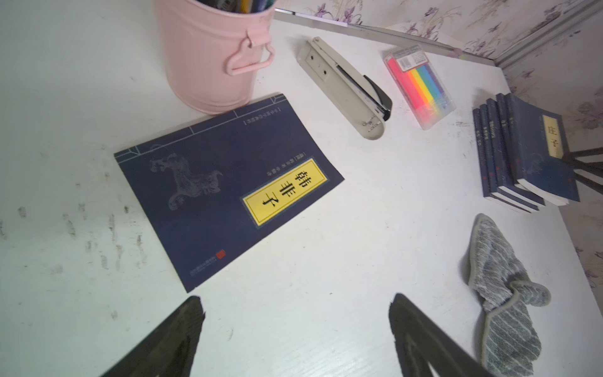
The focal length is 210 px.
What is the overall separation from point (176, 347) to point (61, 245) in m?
0.166

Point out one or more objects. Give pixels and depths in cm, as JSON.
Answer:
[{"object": "single navy book", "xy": [222, 183], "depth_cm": 21.1}, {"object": "grey striped cloth", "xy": [502, 287], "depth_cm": 30.5}]

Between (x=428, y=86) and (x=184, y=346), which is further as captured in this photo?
(x=428, y=86)

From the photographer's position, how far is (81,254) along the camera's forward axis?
0.549 feet

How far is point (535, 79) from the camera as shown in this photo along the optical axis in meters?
0.563

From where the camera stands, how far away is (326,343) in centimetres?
22.3

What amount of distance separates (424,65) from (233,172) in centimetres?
39.9

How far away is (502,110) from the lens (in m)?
0.415

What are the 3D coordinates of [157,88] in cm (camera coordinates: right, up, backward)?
(-14.7, 9.5, -21.9)

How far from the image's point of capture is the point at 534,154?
0.389 meters

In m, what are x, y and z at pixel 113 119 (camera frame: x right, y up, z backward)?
(-0.173, 0.058, -0.198)

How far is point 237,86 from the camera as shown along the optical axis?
205 millimetres

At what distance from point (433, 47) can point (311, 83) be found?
37.8 cm

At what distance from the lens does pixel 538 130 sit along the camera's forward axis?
15.83 inches

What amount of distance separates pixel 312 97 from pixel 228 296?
24.9 centimetres

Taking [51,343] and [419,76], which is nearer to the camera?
[51,343]

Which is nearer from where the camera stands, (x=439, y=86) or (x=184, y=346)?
(x=184, y=346)

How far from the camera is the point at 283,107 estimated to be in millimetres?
261
